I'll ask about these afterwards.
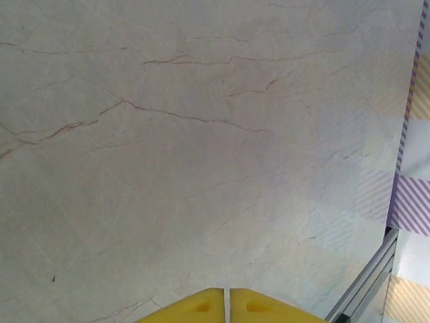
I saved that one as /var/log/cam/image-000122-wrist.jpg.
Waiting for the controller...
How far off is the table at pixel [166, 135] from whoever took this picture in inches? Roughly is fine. about 6 in
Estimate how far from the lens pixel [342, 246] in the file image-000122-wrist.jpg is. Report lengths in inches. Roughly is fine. about 14 in
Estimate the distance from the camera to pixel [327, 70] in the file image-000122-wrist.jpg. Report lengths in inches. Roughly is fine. about 10 in
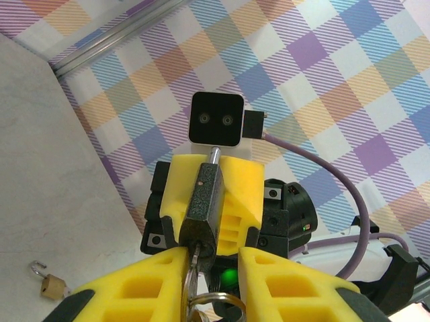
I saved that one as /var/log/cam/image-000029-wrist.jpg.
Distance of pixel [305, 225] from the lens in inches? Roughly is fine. about 10 in
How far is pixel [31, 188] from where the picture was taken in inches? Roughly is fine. about 16 in
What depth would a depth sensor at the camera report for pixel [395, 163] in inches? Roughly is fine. about 28 in
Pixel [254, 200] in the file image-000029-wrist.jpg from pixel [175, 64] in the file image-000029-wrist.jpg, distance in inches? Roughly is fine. about 29 in
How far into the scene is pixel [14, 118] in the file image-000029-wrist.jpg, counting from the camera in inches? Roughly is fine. about 18 in
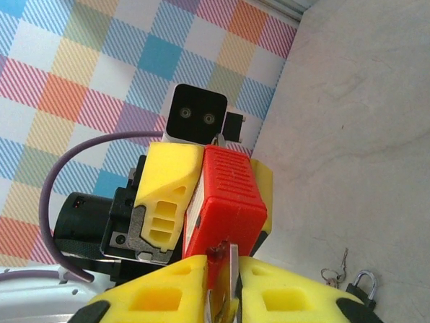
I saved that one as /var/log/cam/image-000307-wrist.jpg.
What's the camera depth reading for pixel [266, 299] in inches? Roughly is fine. about 3 in
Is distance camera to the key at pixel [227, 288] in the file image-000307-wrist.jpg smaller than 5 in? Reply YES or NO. YES
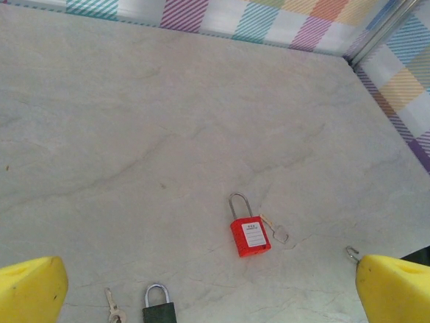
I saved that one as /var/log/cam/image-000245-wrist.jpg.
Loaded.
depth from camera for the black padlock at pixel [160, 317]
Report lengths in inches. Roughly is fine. about 11 in
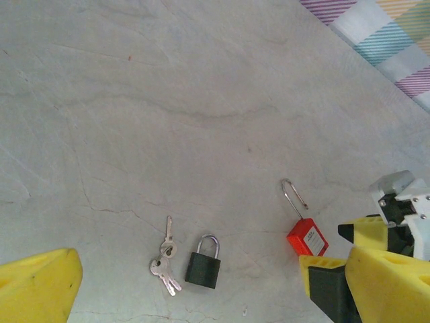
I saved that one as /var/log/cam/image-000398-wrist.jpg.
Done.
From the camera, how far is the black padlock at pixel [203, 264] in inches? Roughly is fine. about 10 in
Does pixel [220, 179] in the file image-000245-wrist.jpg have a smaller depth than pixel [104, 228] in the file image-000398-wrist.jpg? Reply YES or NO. NO
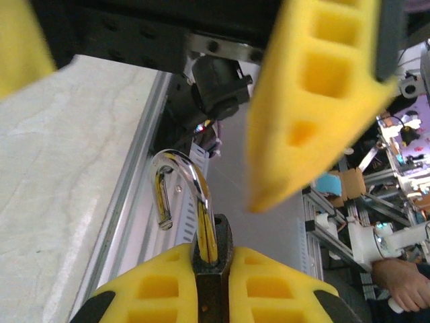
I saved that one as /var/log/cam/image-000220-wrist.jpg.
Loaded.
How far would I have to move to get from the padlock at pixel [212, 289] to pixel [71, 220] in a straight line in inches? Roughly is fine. about 10 in
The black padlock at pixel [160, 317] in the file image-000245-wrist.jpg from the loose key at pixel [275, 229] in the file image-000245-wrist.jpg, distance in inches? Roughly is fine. about 8 in
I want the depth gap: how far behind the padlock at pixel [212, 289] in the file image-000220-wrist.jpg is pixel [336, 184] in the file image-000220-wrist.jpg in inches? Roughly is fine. about 113 in
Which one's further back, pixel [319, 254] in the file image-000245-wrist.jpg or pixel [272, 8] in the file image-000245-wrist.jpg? pixel [272, 8] in the file image-000245-wrist.jpg
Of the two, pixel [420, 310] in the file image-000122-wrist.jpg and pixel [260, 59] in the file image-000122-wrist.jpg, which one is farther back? pixel [420, 310] in the file image-000122-wrist.jpg
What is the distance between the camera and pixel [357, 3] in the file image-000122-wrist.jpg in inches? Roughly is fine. about 10 in
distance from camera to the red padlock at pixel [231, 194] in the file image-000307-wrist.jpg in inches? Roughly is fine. about 4 in
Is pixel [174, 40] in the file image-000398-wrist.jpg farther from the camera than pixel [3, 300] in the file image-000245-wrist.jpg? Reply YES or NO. YES
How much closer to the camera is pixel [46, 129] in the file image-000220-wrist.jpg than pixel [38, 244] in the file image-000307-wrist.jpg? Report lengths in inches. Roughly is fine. 15 in
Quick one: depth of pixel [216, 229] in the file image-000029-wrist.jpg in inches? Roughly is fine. about 4 in
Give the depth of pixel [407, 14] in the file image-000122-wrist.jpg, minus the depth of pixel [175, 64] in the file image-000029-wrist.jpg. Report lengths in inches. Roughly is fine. -17 in
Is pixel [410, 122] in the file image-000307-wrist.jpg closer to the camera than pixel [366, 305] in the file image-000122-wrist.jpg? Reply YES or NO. YES
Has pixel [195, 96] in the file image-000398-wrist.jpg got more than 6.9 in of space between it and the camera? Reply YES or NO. YES
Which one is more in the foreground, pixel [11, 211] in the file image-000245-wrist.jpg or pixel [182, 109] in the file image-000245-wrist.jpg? pixel [11, 211] in the file image-000245-wrist.jpg
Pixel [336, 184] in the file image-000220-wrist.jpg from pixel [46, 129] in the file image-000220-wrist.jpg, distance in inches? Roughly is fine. about 122 in
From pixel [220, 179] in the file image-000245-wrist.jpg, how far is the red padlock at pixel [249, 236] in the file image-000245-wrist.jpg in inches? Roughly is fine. about 4 in
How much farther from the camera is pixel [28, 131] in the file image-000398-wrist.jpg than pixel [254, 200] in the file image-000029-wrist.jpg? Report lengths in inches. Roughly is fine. 4 in
